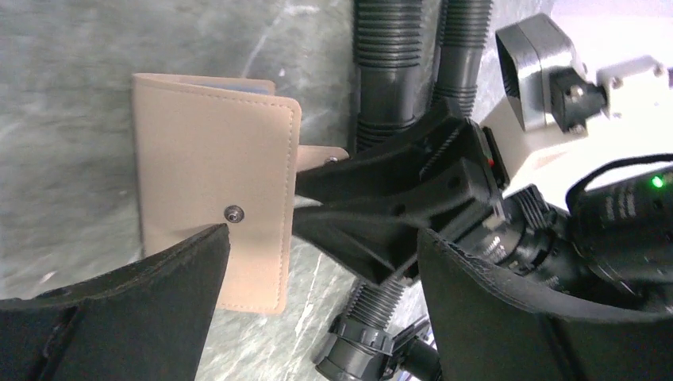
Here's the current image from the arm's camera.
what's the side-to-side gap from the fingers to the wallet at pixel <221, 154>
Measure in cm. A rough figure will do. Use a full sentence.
The lateral offset of the wallet at pixel <221, 154> from the gripper fingertips is 4 centimeters to the left.
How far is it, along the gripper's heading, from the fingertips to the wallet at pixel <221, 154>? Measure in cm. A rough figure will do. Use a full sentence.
To be level with the wallet at pixel <221, 154>, the gripper must still advance 3 centimeters.
